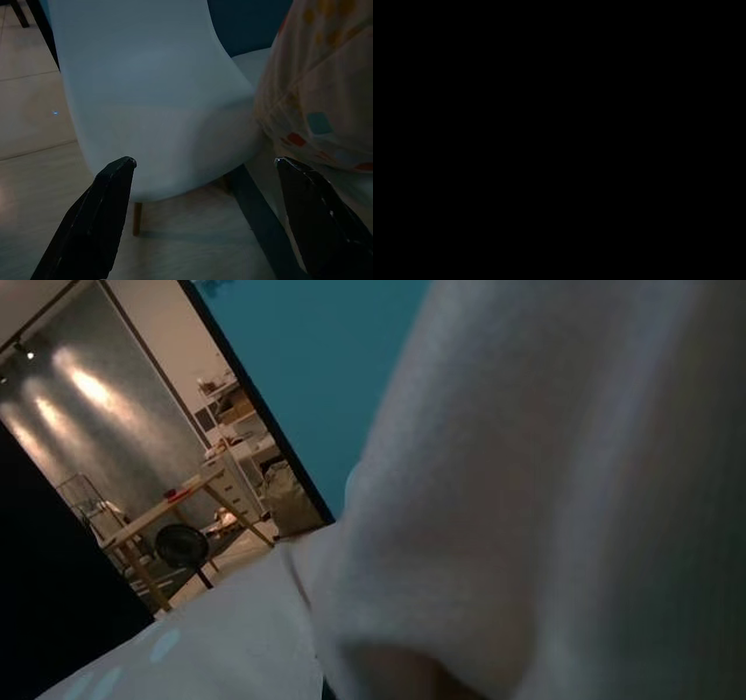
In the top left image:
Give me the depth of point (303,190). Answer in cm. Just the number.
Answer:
8.8
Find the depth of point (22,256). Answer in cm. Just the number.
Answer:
75.8
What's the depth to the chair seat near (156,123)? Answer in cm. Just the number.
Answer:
55.7
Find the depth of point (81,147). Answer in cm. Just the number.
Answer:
50.7
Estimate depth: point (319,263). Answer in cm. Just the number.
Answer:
7.7
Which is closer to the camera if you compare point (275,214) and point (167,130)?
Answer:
point (167,130)
